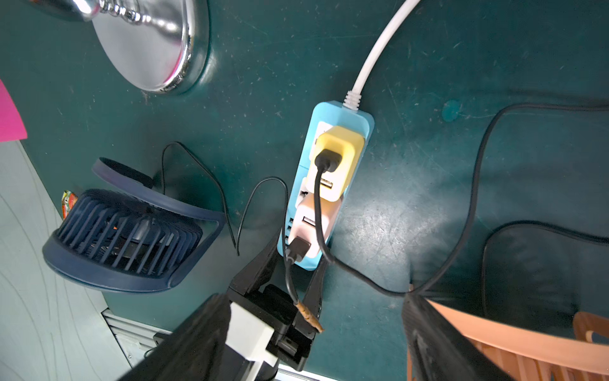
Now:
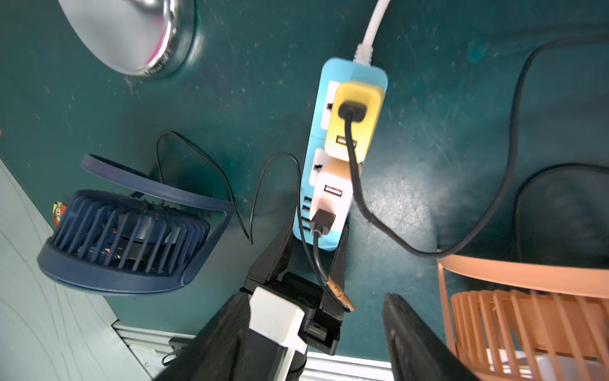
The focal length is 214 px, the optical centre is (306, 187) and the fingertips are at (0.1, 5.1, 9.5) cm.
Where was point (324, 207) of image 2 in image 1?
[301, 235]
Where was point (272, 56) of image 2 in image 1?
[272, 90]
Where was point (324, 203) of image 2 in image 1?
[301, 232]
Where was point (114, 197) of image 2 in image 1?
[118, 197]
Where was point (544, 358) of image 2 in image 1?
out of view
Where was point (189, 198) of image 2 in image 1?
[185, 208]
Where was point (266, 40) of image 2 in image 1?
[269, 76]
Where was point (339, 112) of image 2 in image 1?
[316, 160]
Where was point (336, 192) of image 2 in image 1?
[313, 224]
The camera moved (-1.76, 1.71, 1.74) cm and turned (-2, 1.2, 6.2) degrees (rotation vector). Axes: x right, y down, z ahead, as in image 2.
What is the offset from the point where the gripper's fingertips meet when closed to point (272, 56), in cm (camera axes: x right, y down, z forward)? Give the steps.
In image 1: (272, 90)
Lens distortion: small
Without the rotation = (272, 90) rotated by (2, -1.2, -6.2) degrees = (256, 85)
Disparity in y = 85 - 56 = 29 px
Pixels from centre = 85 - 187 = -102 px
Depth = (focal length · move down - pixels from centre · move ahead) / disparity = (214 · 1.71 - (-102) · 1.74) / 29 = (365.94 - (-177.48)) / 29 = 543.42 / 29 = 18.7 cm
Right of the camera ≈ -3.0 cm
Down from the camera ≈ -10.8 cm
From the fingertips = (right, down, depth) - fingertips = (-3.0, -10.8, 18.7) - (0.1, 5.1, 9.5) = (-3.1, -15.9, 9.2) cm
Would closing now pinch that exact spot? no
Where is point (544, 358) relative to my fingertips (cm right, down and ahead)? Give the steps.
In image 1: out of view, so can't triangulate
Depth by eye ≈ 12.0 cm
Right of the camera ≈ 13.4 cm
Down from the camera ≈ 9.0 cm
From the fingertips = (right, down, depth) - fingertips = (13.4, 9.0, 12.0) - (0.1, 5.1, 9.5) = (13.3, 3.9, 2.5) cm
Would closing now pinch that exact spot? no
